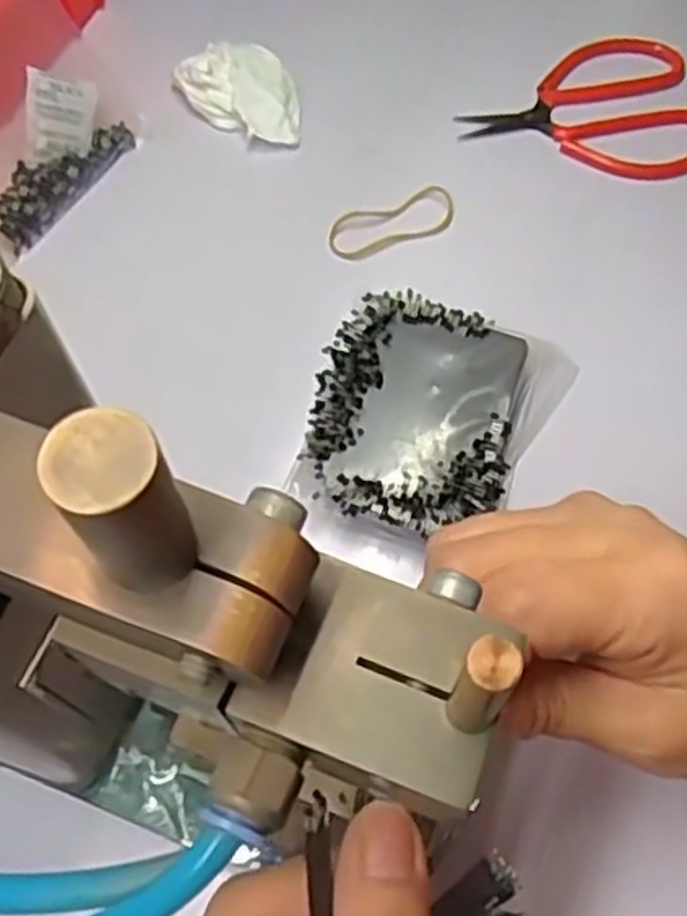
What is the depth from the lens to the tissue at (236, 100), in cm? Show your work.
Edges: (173, 86), (296, 86)
Real size parallel to the image plane ≈ 5.4 cm
Apparent size = 296 − 173 = 123 px
Focal length ≈ 920 px
Depth = focal length × real size ÷ apparent size = 920 × 5.4 ÷ 123 = 40.4 cm
